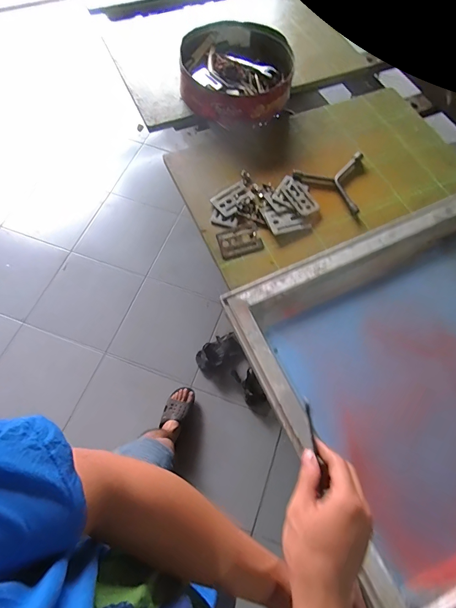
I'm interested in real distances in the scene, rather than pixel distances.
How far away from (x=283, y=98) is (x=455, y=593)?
2.963ft

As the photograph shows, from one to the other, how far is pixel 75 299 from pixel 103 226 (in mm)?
395

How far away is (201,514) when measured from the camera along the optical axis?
1.086ft

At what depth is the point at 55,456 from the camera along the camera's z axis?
0.248 meters

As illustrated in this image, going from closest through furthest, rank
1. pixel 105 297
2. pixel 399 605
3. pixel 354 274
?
pixel 399 605 → pixel 354 274 → pixel 105 297

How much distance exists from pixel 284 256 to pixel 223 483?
3.416ft

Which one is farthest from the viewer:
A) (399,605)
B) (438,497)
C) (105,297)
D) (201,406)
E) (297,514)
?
(105,297)

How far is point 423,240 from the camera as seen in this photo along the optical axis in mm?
620

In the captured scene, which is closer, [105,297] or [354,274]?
[354,274]

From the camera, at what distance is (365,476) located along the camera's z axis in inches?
20.42

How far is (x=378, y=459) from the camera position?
1.745 ft

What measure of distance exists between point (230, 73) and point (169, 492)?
0.808 metres

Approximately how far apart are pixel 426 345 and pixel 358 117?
520 millimetres

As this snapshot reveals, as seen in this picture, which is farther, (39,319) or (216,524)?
(39,319)

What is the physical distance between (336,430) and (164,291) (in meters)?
1.193

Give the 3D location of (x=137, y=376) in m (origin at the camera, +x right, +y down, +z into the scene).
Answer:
(-0.390, 0.314, 1.482)

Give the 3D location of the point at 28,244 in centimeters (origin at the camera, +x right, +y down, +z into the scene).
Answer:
(-99.2, -29.7, 171.2)

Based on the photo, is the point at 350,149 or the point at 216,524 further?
the point at 350,149

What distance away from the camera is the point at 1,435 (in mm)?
225

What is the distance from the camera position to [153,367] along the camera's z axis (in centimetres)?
152.6

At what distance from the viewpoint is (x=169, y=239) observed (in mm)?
1643

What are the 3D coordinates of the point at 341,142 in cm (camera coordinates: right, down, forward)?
(24.5, -34.9, 74.3)

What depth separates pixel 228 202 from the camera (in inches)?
26.50
